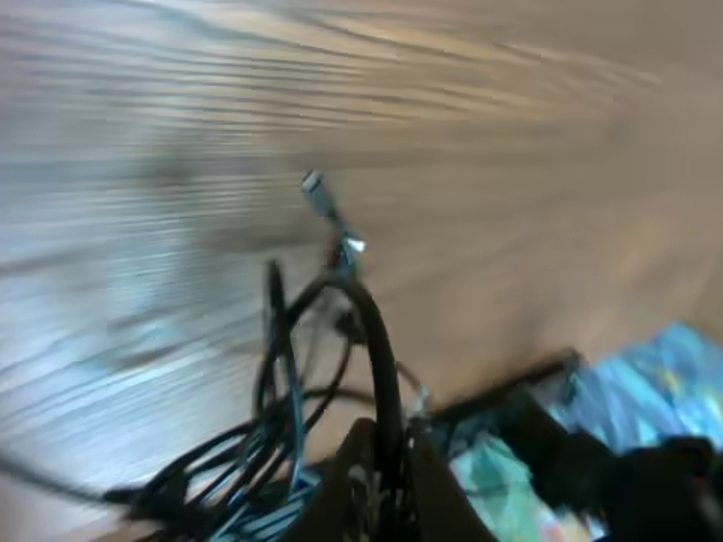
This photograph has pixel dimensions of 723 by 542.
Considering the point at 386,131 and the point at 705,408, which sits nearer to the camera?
the point at 386,131

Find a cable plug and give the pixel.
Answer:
(315, 187)

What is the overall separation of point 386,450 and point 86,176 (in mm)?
209

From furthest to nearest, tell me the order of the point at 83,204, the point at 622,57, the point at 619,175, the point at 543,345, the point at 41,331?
the point at 543,345 > the point at 619,175 > the point at 622,57 > the point at 41,331 > the point at 83,204

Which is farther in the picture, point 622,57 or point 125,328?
point 622,57

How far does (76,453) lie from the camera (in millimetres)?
308

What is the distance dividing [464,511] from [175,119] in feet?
0.755

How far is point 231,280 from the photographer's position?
11.93 inches

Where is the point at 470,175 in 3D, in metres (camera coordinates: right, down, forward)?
(0.084, -0.073, 0.368)

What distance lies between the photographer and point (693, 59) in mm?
453

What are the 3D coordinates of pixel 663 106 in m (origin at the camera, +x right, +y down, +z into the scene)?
(0.303, -0.166, 0.467)

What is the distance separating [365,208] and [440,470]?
26.9 centimetres

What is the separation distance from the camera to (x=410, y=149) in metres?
0.325

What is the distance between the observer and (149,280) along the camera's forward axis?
0.275 metres

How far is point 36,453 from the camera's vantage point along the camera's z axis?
29.4cm

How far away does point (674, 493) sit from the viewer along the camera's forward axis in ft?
0.431

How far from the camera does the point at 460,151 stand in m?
0.349

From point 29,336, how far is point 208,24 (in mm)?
177
